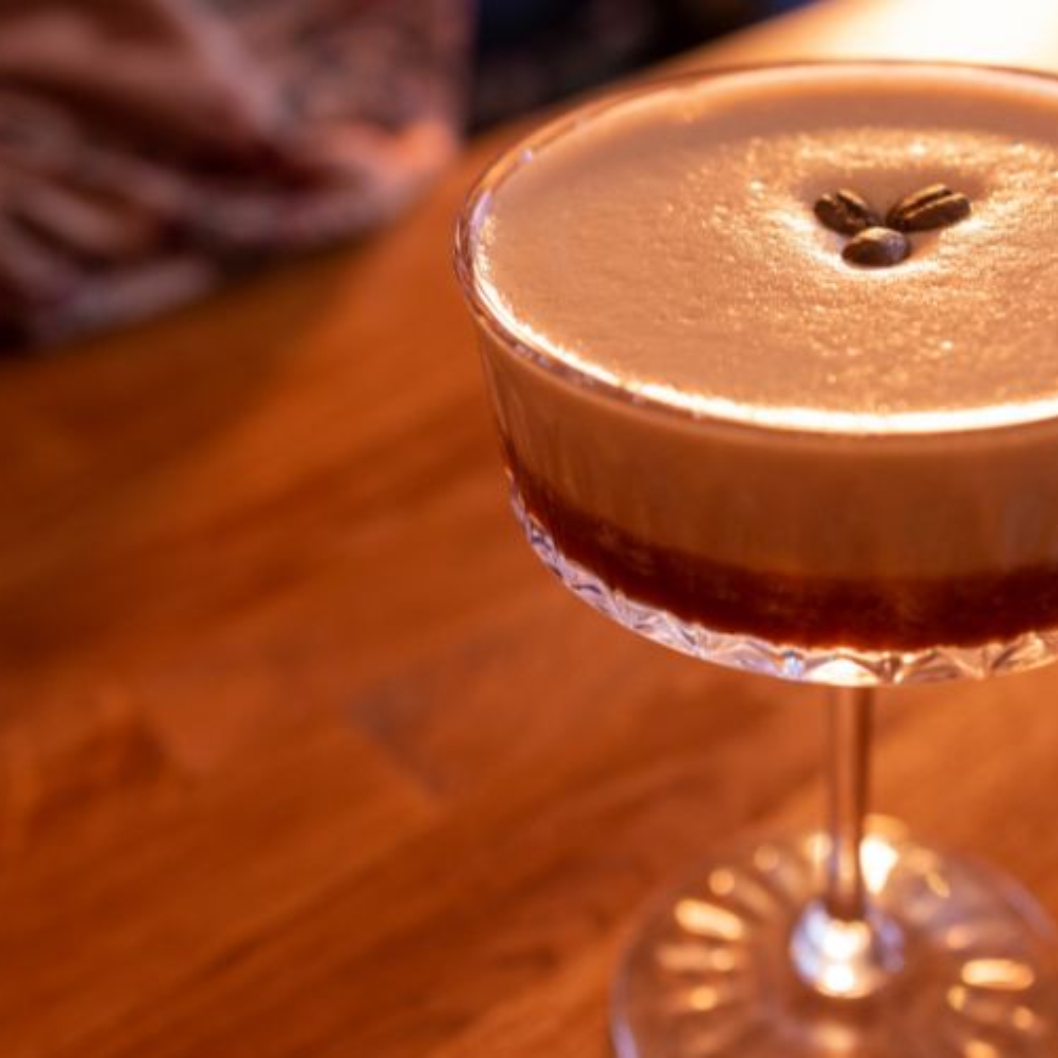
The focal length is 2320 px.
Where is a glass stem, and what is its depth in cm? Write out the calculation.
Pixel: (845, 891)
Endpoints: (843, 997), (849, 688)
Size in pixels = √((849 − 843)² + (997 − 688)²) = 309 px
Physical size ≈ 4.6 cm
Distance from the camera = focal length × physical size ÷ size in pixels = 2320 × 4.6 ÷ 309 = 34.5 cm
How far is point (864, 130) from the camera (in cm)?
29.7
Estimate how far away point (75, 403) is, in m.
0.454
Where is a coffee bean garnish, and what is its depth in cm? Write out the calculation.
Pixel: (889, 231)
Endpoints: (824, 227), (968, 208)
Size in pixels = √((968 − 824)² + (227 − 208)²) = 145 px
Physical size ≈ 1.7 cm
Distance from the camera = focal length × physical size ÷ size in pixels = 2320 × 1.7 ÷ 145 = 27.2 cm
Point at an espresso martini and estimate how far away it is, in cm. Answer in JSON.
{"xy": [874, 358], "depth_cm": 25.2}
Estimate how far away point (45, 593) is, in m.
0.397
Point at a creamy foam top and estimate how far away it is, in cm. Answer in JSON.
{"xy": [923, 333], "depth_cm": 25.5}
